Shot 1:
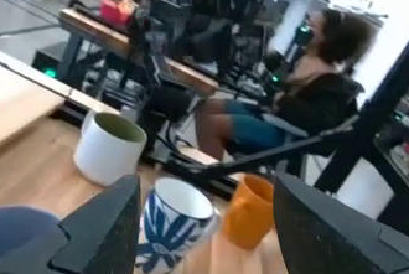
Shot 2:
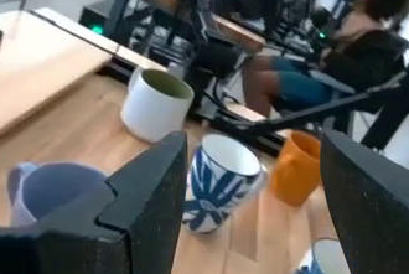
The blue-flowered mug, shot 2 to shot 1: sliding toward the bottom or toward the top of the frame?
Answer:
Toward the bottom.
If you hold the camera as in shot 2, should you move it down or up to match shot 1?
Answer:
Up.
